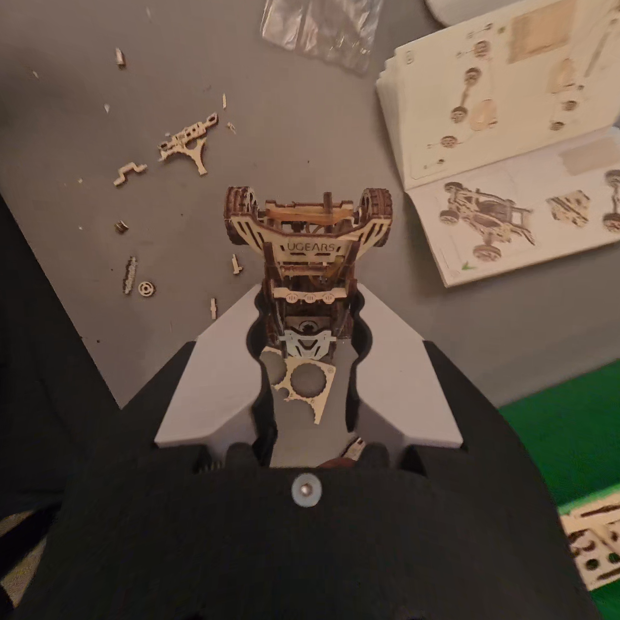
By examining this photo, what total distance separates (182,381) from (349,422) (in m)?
0.05

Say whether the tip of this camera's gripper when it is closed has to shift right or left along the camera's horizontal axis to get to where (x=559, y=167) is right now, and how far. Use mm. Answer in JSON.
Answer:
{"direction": "right", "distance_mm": 188}

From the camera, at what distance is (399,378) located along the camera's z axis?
0.256 ft

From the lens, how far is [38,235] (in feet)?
0.76

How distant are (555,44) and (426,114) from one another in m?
0.08

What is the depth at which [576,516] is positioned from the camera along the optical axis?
20.9cm

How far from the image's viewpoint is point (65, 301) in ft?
0.78

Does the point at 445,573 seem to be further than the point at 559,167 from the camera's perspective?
No

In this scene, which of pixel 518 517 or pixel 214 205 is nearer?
pixel 518 517

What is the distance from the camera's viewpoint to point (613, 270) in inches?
8.38

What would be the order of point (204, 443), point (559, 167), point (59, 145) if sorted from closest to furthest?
point (204, 443) → point (559, 167) → point (59, 145)

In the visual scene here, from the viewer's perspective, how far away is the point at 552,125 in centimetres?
19.2

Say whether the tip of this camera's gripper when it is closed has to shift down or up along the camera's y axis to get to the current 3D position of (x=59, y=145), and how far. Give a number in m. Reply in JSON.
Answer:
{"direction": "up", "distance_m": 0.127}

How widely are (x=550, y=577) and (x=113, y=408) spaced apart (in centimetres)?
31.4

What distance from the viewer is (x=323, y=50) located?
0.675ft

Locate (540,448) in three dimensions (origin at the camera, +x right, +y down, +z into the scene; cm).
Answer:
(14.9, 8.9, 16.8)

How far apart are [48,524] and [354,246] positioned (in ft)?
1.79

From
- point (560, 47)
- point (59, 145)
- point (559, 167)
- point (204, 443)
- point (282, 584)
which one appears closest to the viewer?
point (282, 584)

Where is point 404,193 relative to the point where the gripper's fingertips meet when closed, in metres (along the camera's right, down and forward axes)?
(0.078, -0.082, 0.063)

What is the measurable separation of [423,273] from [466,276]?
0.04 meters

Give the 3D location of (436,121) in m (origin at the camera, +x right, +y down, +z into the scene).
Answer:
(0.091, -0.135, 0.187)

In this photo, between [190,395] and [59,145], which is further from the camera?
[59,145]

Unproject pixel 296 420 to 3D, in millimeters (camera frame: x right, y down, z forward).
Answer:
(-12, 101, 237)

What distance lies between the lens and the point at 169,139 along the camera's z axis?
22.1 cm

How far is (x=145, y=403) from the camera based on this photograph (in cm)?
7.0

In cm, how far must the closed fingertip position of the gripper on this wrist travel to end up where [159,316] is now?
16.0

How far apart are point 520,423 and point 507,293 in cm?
10.2
